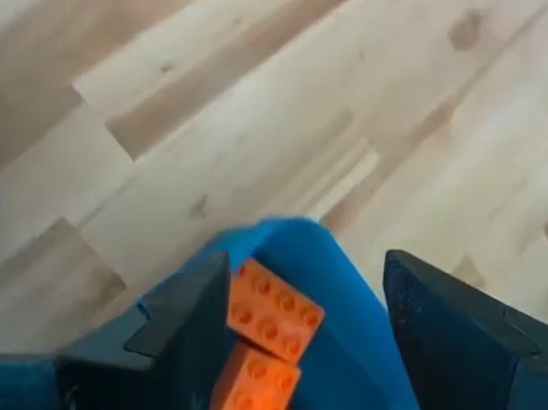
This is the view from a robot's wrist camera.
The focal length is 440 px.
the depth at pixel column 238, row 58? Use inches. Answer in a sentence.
Seen from the camera, pixel column 238, row 58 lies at a depth of 8.8 inches.

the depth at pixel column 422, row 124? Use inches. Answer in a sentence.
Seen from the camera, pixel column 422, row 124 lies at a depth of 10.8 inches.

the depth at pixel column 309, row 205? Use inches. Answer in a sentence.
Seen from the camera, pixel column 309, row 205 lies at a depth of 9.6 inches.

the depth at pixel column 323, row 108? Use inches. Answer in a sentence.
Seen from the camera, pixel column 323, row 108 lies at a depth of 9.6 inches.

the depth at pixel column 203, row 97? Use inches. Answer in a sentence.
Seen from the camera, pixel column 203, row 97 lies at a depth of 8.5 inches.

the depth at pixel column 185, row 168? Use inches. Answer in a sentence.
Seen from the camera, pixel column 185, row 168 lies at a depth of 8.5 inches.

